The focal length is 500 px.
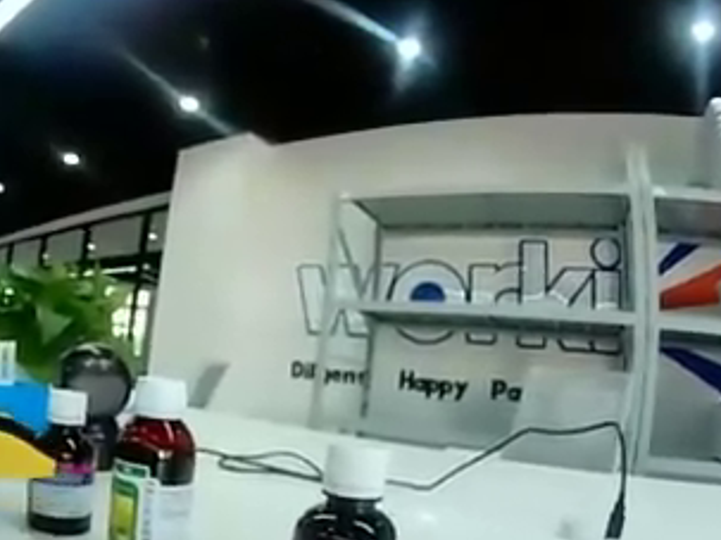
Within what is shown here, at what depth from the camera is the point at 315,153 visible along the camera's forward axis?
343.8 cm

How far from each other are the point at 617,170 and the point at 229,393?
9.234 feet

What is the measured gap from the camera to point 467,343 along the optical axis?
2.70 metres

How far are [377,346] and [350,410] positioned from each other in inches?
15.70

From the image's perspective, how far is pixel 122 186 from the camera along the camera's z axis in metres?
4.46

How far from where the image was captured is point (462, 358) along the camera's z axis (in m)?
2.69

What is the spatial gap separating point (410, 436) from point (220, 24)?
2544 millimetres

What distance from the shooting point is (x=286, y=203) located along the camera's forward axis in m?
3.42

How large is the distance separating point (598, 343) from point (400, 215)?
4.139ft

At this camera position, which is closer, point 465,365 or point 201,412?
point 201,412

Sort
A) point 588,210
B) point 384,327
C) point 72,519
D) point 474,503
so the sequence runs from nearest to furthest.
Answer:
point 72,519
point 474,503
point 588,210
point 384,327

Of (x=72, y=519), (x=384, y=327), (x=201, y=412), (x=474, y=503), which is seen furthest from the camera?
(x=384, y=327)

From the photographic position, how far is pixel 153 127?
3.62m

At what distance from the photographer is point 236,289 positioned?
3.39 metres

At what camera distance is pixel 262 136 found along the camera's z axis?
143.01 inches

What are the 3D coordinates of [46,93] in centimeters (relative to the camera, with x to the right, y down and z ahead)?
(-217.6, -142.2, 304.3)

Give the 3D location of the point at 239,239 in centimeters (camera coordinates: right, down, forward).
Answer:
(-84.4, -22.6, 348.5)

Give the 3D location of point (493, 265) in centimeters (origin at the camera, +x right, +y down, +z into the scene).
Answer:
(74.6, -4.6, 275.1)

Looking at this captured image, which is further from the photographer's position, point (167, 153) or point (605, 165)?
point (167, 153)

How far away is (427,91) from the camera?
3053 millimetres

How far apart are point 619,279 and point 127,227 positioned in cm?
428.2

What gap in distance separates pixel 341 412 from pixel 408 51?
213.4 cm

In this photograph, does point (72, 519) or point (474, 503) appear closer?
point (72, 519)
